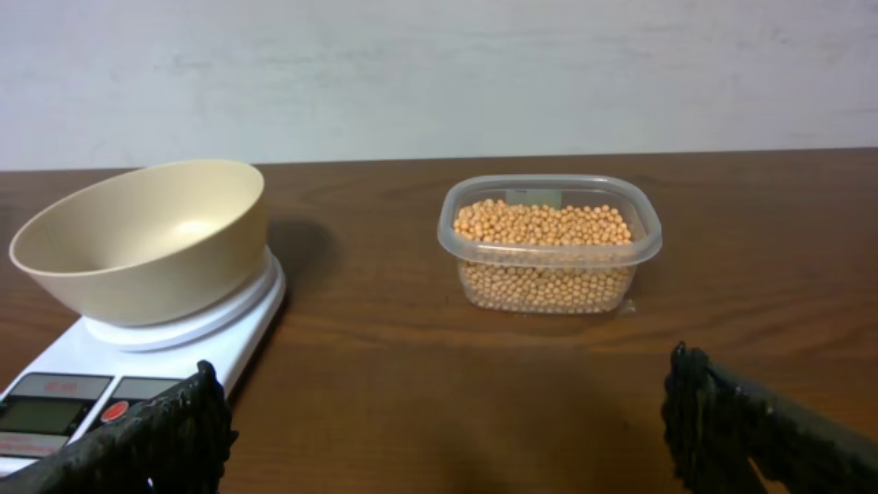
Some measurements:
Straight-line range from the fingertips to the bowl located at 144,246: 39 cm.
The distance from the fingertips to the scale located at 107,365 is 32 cm.
